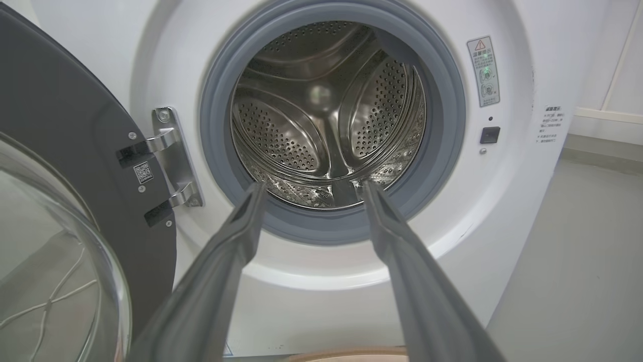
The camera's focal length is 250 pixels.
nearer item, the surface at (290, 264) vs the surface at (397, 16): The surface at (397, 16).
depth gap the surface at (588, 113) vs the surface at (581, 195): 32.0 centimeters.
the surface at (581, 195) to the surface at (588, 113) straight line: 67.1 centimeters.
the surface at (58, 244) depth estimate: 20.2 centimeters.
